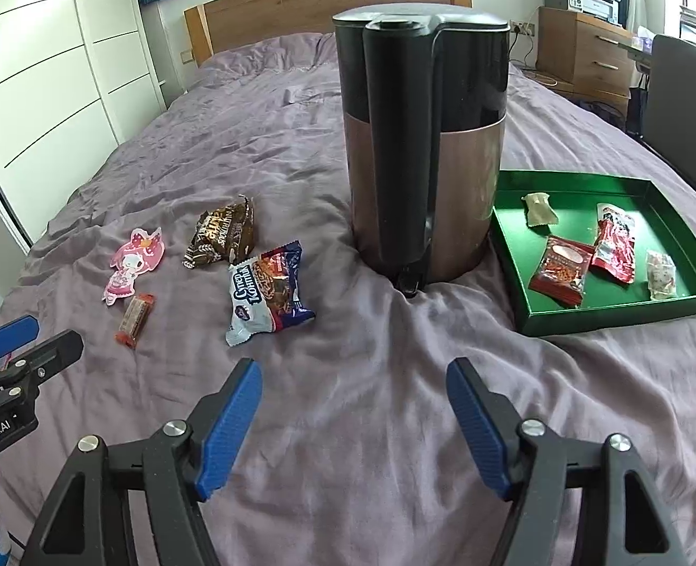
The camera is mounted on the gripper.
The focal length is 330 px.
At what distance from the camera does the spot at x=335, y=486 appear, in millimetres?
175
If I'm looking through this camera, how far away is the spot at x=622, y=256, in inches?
10.4
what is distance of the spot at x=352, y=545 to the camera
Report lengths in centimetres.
15.1
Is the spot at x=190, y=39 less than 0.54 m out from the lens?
no
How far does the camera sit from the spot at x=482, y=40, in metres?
0.143
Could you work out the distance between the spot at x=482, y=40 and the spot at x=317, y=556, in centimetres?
33.1
